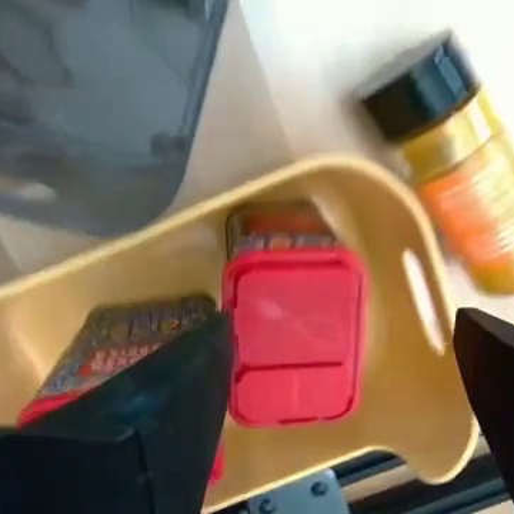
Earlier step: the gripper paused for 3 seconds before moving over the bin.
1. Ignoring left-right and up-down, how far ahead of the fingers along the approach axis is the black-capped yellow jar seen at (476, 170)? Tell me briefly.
That'd be 9.1 centimeters.
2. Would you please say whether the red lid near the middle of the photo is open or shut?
Shut
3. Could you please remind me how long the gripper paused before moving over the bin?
3 seconds
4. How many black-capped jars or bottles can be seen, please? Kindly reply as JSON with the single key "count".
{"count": 1}
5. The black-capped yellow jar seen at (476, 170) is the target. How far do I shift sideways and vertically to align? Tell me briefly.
Roughly 6.2 centimeters to the right and 2.3 centimeters up.
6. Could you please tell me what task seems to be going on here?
Handling containers in a tan bin
